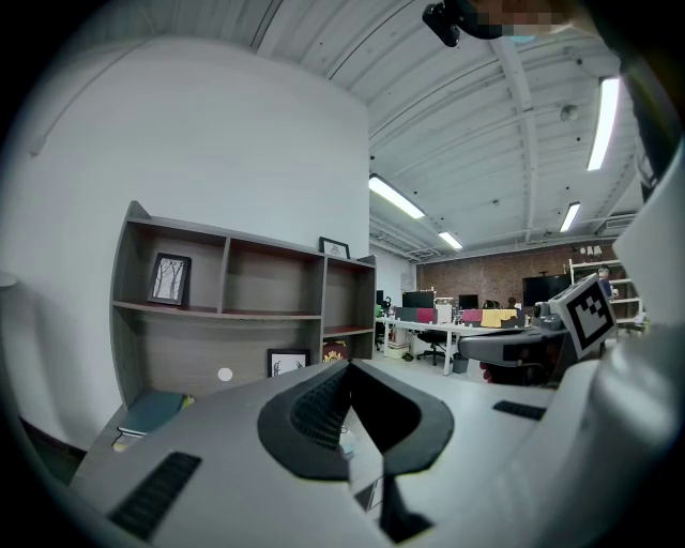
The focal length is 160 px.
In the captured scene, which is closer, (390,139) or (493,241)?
(390,139)

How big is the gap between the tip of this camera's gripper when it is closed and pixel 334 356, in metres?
0.576

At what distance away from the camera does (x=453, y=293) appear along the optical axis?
14.224 feet

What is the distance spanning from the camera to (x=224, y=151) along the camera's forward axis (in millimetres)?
454

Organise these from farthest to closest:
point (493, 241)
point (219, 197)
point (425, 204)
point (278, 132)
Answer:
point (493, 241) > point (425, 204) > point (278, 132) > point (219, 197)

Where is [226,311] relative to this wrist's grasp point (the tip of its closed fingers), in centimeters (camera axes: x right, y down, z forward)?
(-33.9, 4.7, 27.9)

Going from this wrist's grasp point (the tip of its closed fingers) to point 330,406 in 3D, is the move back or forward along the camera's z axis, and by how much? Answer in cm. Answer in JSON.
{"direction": "back", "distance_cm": 3.1}

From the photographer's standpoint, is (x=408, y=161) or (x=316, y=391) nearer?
(x=316, y=391)

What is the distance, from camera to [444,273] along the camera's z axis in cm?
458.7

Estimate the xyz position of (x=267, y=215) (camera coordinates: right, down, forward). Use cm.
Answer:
(-29.7, -23.4, 56.3)

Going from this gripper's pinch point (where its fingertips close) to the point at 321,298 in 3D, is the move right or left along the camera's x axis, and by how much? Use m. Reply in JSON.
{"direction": "left", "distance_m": 0.085}

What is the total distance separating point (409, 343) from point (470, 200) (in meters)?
2.950

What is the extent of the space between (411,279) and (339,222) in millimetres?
5040

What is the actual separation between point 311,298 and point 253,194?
18.20 inches

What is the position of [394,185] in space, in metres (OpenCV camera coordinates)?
(0.783, -1.430, 2.283)

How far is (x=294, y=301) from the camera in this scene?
0.606m

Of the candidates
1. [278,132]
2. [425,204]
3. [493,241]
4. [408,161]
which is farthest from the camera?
[493,241]

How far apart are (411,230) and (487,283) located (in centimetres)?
271.0

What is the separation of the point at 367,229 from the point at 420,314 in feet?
6.892

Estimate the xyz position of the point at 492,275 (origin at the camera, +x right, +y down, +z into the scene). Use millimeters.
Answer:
(4121, -24, 3558)

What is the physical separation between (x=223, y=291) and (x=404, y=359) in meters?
3.158

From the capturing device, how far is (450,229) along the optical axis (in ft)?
11.322

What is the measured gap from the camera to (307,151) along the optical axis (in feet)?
2.258

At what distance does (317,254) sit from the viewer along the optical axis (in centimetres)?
53.6

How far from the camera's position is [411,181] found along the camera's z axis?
7.011ft

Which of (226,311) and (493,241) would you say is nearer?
(226,311)

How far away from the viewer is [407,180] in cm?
213.1
